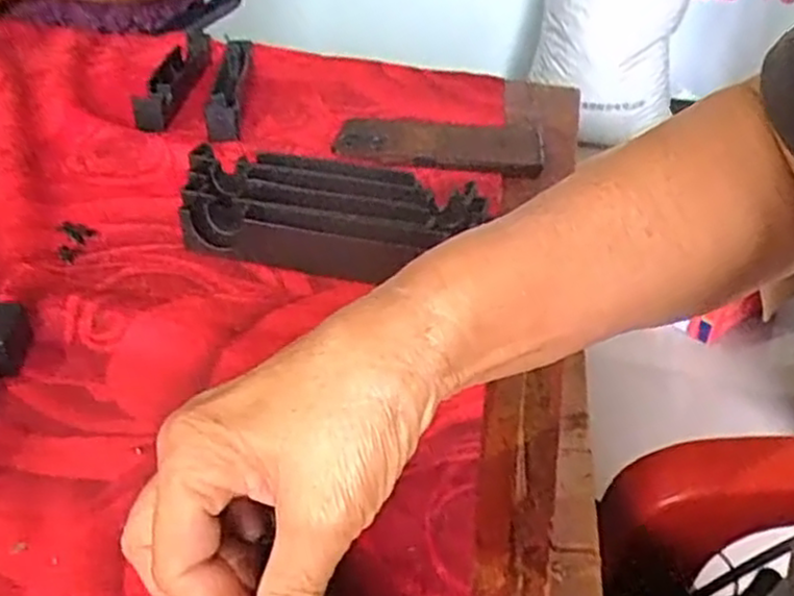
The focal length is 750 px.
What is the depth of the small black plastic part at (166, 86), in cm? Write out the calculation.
Endpoints: (204, 33), (138, 129)
Physical size ≈ 10.8 cm
Apparent size = √((204 - 138)² + (129 - 33)²) = 116 px
Depth = focal length × physical size / apparent size = 750 × 10.8 / 116 = 69.8 cm
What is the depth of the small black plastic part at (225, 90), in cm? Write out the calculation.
Endpoints: (235, 40), (218, 142)
Physical size ≈ 9.2 cm
Apparent size = √((235 - 218)² + (142 - 40)²) = 103 px
Depth = focal length × physical size / apparent size = 750 × 9.2 / 103 = 67.0 cm
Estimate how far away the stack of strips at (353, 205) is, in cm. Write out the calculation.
Endpoints: (188, 171), (488, 218)
Physical size ≈ 19.5 cm
Apparent size = √((488 - 188)² + (218 - 171)²) = 304 px
Depth = focal length × physical size / apparent size = 750 × 19.5 / 304 = 48.1 cm
